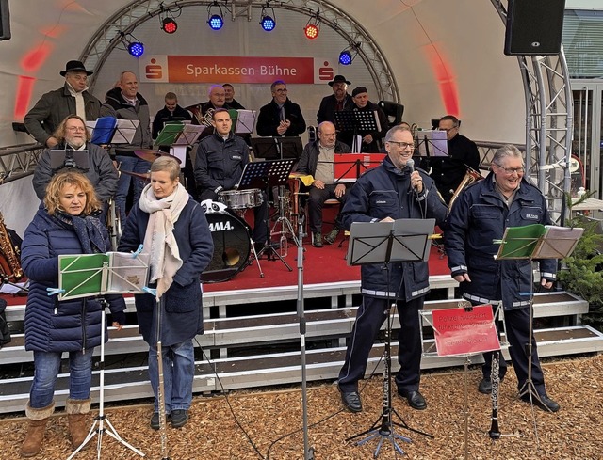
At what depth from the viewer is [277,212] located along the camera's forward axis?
821 cm

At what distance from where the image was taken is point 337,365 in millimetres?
5070

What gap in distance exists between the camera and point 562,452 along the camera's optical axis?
4.04 meters

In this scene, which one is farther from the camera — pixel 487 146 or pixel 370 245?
pixel 487 146

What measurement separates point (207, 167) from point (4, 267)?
7.54 feet

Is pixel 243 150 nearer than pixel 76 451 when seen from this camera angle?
No

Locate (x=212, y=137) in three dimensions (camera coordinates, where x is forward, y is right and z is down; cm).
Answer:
(670, -100, -103)

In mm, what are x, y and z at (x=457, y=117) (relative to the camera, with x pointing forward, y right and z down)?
(10297, 2680, -1943)

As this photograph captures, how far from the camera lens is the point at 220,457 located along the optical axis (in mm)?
3992

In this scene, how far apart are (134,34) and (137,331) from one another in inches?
334

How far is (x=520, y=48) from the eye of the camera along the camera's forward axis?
6023 mm

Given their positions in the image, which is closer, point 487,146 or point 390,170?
point 390,170

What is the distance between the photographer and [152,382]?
4359 millimetres

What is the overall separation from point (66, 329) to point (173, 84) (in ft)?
30.4

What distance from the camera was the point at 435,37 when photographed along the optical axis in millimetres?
10211

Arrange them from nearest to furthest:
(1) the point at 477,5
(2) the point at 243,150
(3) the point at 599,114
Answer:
(2) the point at 243,150 → (1) the point at 477,5 → (3) the point at 599,114

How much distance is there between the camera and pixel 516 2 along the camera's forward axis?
19.4 feet

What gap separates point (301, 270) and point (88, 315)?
5.28 feet

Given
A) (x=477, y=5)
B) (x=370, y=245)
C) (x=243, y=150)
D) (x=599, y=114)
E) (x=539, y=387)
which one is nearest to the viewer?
(x=370, y=245)

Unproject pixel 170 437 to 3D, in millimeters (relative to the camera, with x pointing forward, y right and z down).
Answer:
(4234, -929, 1472)

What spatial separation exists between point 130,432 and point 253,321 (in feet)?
4.86

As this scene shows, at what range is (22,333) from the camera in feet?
17.2

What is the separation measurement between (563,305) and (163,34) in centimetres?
949
